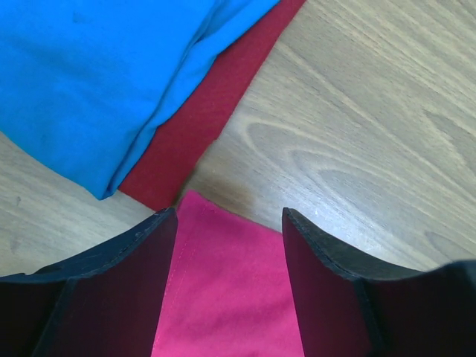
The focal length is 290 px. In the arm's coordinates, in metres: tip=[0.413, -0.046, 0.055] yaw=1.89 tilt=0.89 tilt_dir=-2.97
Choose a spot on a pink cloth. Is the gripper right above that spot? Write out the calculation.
Pink cloth: pixel (228, 305)
Where the gripper would land: (220, 207)
Offset right in the image ≈ 0.005 m
Offset up in the image ≈ -0.066 m
Image right, in the arm's axes = (cos(yaw), sin(yaw)) = (cos(1.89), sin(1.89)) = (-0.314, 0.949)
Image up, in the arm's axes = (-sin(yaw), cos(yaw)) = (-0.949, -0.314)
Move = offset right · image right + offset up · image up = 0.005 · (-0.314, 0.949) + (-0.066) · (-0.949, -0.314) = (0.061, 0.025) m
Goal = tip + move = (0.413, -0.046) + (0.061, 0.025) = (0.474, -0.021) m
Length of the move = √(0.061² + 0.025²) = 0.066 m
Lined up (within 0.02 m)? 0.066 ≥ 0.02, so no
